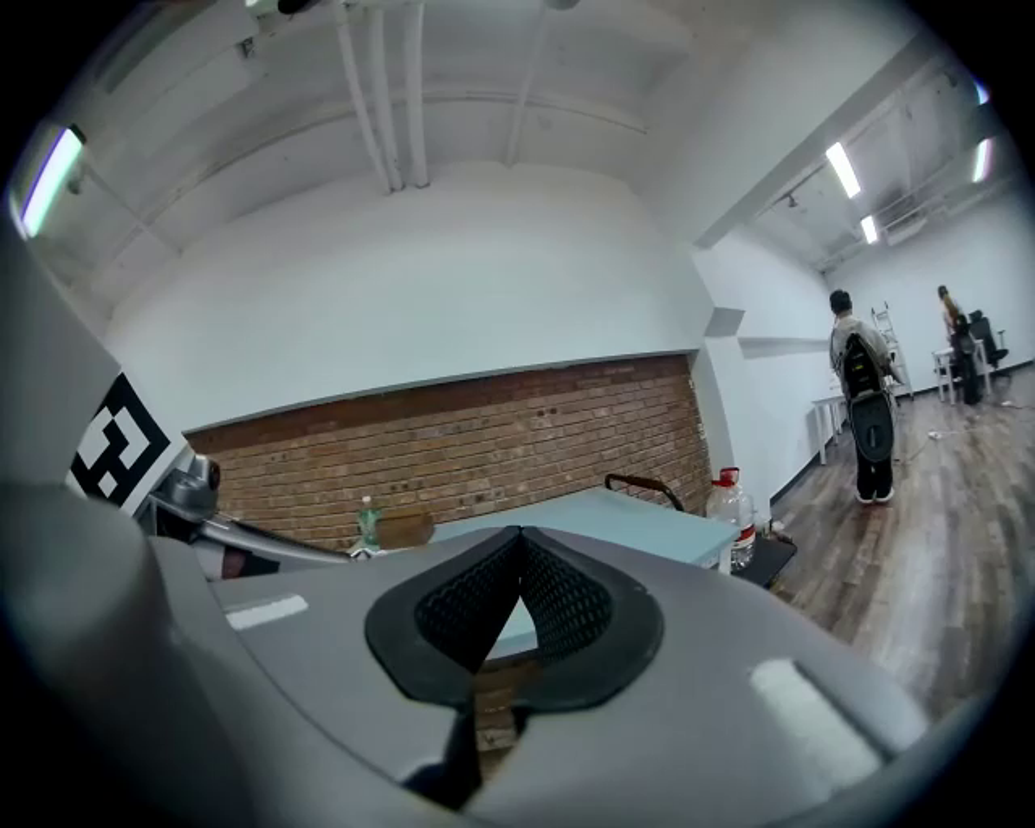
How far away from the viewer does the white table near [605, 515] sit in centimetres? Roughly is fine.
81
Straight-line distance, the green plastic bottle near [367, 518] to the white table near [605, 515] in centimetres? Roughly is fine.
91
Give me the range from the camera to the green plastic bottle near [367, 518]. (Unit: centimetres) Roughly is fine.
82
